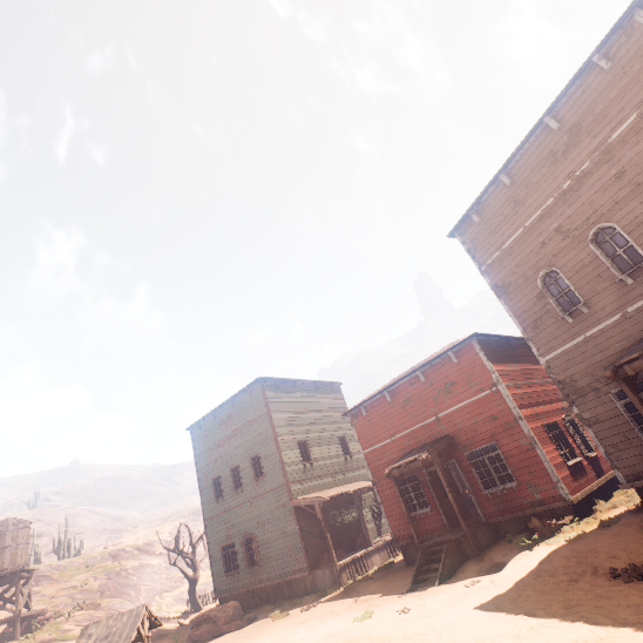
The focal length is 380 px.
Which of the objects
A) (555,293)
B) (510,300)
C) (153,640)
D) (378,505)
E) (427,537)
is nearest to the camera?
(555,293)

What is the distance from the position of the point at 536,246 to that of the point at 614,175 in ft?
9.48

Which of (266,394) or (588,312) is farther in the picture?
(266,394)

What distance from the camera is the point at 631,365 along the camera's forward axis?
919 cm

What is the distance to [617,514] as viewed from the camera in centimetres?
1211

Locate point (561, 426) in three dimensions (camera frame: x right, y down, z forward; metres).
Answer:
(9.52, 4.16, 15.79)

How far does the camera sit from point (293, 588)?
758 inches

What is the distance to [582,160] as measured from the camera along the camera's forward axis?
11.3 metres

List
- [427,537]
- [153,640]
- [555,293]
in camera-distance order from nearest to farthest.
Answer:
[555,293]
[427,537]
[153,640]

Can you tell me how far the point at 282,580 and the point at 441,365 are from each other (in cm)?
1363

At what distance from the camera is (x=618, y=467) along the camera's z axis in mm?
11765

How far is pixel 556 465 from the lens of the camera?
13.7m

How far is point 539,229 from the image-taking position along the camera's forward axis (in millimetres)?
12828

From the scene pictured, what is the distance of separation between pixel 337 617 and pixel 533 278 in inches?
508

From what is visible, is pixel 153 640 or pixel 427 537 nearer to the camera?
pixel 427 537

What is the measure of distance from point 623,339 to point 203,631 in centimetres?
2003

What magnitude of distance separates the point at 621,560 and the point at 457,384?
7.70 meters

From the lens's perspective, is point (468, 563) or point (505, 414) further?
point (505, 414)

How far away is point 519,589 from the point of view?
31.2 feet

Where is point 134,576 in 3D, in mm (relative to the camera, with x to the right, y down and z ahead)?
(-18748, 25301, 37487)

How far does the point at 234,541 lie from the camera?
2223 centimetres

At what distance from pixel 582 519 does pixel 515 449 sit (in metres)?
2.57

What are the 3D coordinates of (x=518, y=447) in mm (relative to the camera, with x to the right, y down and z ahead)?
(6988, 4495, 14123)
